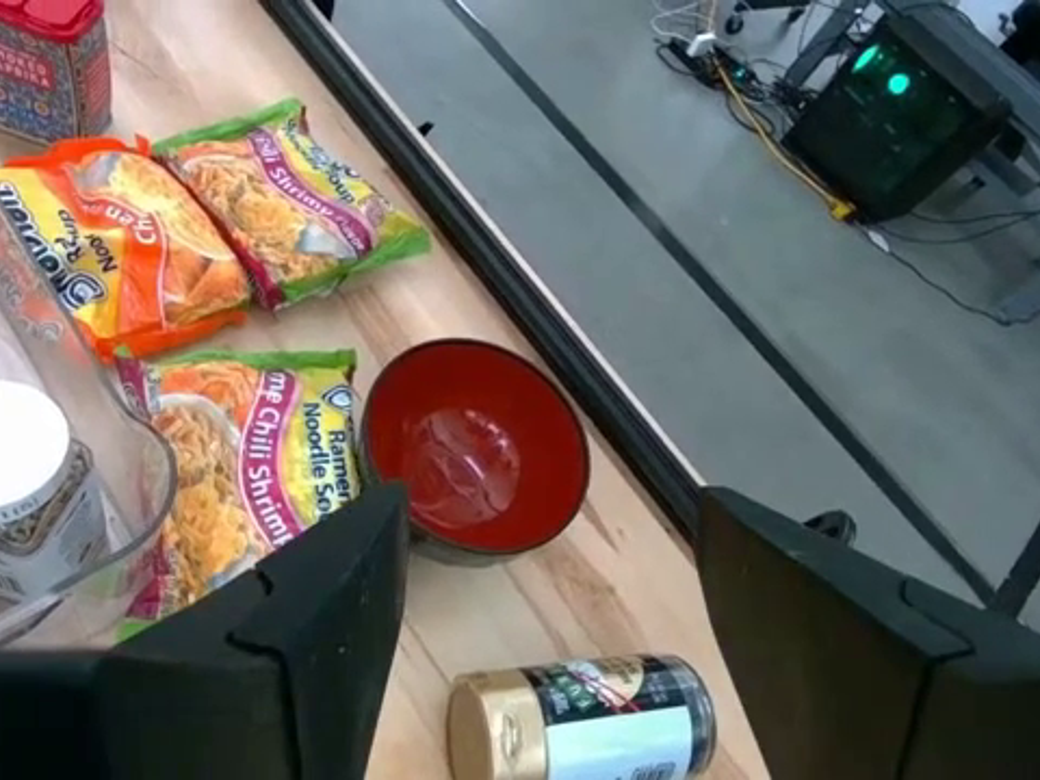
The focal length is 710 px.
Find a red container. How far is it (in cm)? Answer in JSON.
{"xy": [29, 44], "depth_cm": 36.1}
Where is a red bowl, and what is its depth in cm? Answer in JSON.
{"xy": [473, 430], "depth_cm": 37.3}
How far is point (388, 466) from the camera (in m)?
0.336
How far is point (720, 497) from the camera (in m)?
0.097
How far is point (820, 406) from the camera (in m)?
1.937
